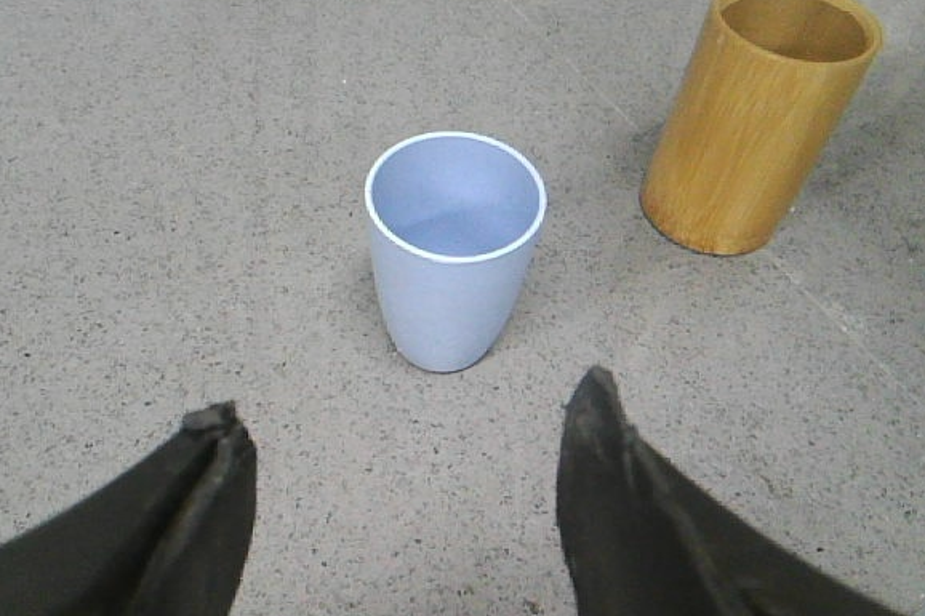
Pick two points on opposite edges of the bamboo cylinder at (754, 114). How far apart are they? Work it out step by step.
Real span ≈ 7.6 cm
Edges: (686, 76), (818, 151)
Apparent span = √((818 - 686)² + (151 - 76)²) = 152 px
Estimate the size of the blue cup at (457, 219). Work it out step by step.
Real span ≈ 11.4 cm
Edges: (447, 131), (474, 361)
Apparent span = √((474 - 447)² + (361 - 131)²) = 232 px
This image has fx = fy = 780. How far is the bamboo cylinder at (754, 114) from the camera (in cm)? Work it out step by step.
Depth = focal length · real span / apparent span = 780 · 7.6 / 152 = 39.0 cm
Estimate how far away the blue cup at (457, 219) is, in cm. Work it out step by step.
Depth = focal length · real span / apparent span = 780 · 11.4 / 232 = 38.3 cm
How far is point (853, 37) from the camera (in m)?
0.393
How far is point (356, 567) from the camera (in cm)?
34.0
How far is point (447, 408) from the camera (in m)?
0.390
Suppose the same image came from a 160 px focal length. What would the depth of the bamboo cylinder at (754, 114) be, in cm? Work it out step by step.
Depth = focal length · real span / apparent span = 160 · 7.6 / 152 = 8.0 cm
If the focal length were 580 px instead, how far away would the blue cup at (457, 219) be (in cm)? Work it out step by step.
Depth = focal length · real span / apparent span = 580 · 11.4 / 232 = 28.5 cm
